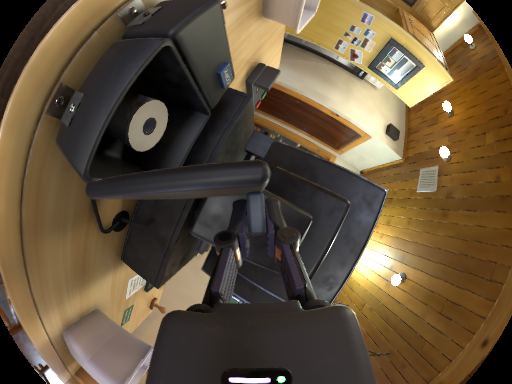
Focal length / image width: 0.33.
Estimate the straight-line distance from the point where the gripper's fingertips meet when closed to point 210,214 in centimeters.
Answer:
15.8

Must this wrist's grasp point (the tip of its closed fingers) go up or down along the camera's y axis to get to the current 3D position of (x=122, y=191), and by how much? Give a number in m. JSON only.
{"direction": "up", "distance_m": 0.023}

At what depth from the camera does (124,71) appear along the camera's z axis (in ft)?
0.238

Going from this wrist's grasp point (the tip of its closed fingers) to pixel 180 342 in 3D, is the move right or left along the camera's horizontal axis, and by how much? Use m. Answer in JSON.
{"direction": "left", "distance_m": 0.024}

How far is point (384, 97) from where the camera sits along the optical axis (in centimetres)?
179.1

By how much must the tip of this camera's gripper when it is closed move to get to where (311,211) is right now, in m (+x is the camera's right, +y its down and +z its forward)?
(0.110, 0.016, 0.194)

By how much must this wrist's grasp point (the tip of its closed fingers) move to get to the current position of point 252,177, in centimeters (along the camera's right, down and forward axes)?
(-0.2, -2.8, -6.5)

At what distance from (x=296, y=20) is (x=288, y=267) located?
0.456 metres

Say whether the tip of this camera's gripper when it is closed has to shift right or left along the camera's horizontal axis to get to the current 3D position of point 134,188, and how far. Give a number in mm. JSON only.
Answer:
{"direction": "left", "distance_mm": 61}

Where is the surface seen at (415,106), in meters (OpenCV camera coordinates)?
(2.457, -1.317, 1.573)

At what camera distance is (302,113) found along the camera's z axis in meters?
2.247

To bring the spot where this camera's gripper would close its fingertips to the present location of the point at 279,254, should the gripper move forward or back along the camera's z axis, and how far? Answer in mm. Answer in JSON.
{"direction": "back", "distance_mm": 34}

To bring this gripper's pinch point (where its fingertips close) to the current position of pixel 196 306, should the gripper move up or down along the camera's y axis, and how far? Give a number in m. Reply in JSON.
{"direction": "down", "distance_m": 0.026}

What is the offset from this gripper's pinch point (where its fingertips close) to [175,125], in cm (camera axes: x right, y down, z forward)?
(-11.2, -11.5, 7.3)

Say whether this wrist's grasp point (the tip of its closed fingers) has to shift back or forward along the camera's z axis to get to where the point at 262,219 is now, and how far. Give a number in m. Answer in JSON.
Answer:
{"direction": "back", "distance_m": 0.021}

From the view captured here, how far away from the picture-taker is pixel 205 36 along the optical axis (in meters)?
0.104

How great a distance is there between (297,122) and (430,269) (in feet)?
8.783

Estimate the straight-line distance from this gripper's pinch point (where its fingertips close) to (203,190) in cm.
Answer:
7.0

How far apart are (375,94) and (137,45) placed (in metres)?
2.845

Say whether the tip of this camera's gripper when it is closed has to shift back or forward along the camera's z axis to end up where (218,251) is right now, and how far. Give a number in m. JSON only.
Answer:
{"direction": "back", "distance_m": 0.037}
